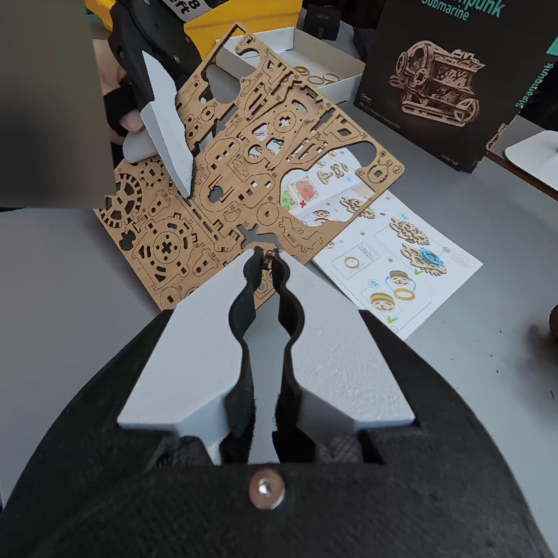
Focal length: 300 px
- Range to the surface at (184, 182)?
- 211 mm
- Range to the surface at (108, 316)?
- 221 mm
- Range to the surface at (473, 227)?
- 335 mm
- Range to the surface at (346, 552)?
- 44 mm
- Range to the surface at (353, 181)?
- 346 mm
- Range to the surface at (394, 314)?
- 256 mm
